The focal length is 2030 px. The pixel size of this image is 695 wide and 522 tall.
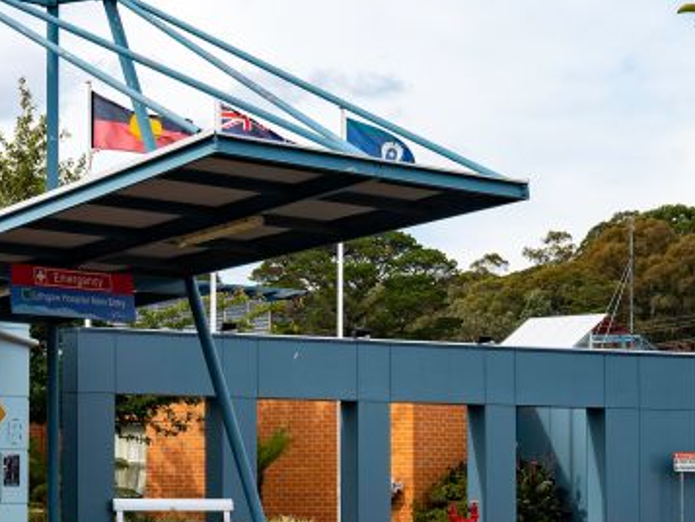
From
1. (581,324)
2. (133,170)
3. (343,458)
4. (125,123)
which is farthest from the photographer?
(581,324)

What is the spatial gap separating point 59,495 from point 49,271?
4.87m

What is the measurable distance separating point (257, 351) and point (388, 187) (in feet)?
35.0

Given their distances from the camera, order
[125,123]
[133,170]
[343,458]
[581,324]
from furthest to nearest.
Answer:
[581,324], [343,458], [125,123], [133,170]

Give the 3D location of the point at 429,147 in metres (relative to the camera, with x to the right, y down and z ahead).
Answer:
(0.94, -1.31, 23.33)

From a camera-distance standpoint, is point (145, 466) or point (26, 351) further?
point (145, 466)

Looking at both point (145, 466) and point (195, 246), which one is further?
point (145, 466)

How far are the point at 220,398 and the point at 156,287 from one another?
175 cm

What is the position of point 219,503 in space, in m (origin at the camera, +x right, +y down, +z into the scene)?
(-1.95, 3.68, 30.86)

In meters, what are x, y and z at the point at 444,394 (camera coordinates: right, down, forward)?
(1.63, 2.23, 34.06)

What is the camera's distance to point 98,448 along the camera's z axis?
30.8m

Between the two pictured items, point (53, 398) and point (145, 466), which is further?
point (145, 466)

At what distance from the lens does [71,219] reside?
23272mm

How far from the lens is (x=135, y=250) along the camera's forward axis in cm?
2566

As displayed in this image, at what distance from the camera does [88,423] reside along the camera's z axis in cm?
3087

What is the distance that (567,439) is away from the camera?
122 feet

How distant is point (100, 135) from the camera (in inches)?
970

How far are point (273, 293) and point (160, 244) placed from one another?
30.8 meters

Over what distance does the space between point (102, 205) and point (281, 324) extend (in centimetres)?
4470

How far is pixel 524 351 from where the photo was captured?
34.7 metres

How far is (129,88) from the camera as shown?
22433 mm

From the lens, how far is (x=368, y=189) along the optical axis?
22.6 metres

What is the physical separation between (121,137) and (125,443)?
2060 cm
